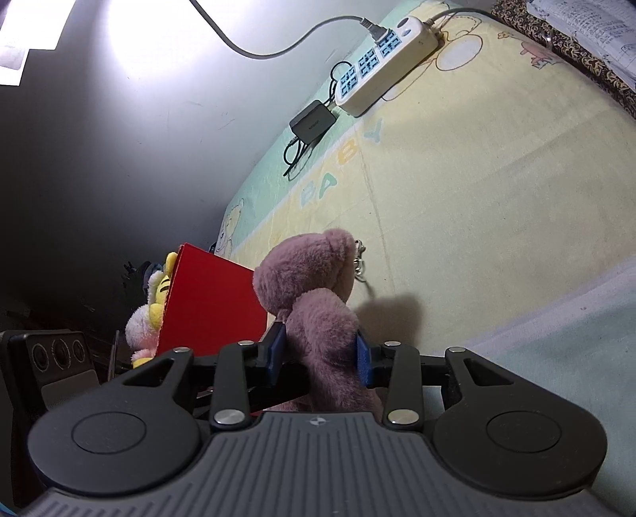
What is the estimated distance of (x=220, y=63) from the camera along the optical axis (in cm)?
50.7

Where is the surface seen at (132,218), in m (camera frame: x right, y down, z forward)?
(-0.651, -0.138, 0.882)

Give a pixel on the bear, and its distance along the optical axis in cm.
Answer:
(302, 278), 15.0 cm

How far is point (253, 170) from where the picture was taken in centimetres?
73.7

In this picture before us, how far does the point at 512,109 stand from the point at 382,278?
16.9 centimetres

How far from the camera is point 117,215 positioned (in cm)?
86.5

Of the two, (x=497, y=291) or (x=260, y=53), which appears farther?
(x=260, y=53)

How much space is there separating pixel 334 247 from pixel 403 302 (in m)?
0.078

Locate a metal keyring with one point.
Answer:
(360, 262)

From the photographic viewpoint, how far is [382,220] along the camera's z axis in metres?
0.253

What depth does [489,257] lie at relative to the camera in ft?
0.512

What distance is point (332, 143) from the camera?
1.316 ft

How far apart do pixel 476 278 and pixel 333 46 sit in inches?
21.68

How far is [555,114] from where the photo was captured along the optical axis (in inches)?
5.25

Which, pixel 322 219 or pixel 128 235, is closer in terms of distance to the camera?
pixel 322 219

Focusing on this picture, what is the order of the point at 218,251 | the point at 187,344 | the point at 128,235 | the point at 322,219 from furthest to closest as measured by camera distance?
the point at 128,235 > the point at 218,251 > the point at 322,219 > the point at 187,344

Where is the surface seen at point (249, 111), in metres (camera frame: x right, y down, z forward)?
(-0.161, -0.336, 0.612)

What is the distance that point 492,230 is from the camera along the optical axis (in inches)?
6.29

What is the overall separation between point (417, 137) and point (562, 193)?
6.13 inches
